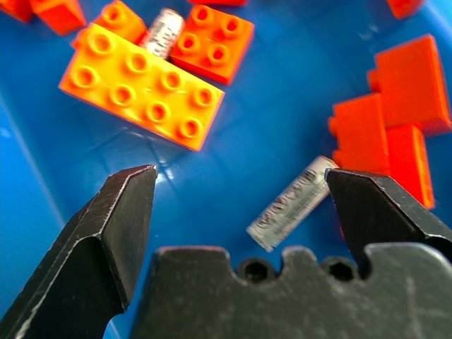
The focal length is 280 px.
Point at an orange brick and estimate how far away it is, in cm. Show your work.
Location: (392, 138)
Edge pixels: (390, 171), (428, 165)
Apparent size = √((428 - 390)² + (171 - 165)²) = 38 px
Physical size ≈ 1.5 cm
Depth = focal length × physical size / apparent size = 280 × 1.5 / 38 = 11.1 cm
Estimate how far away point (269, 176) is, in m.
0.130
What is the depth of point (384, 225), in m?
0.071
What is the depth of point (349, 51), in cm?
13.6
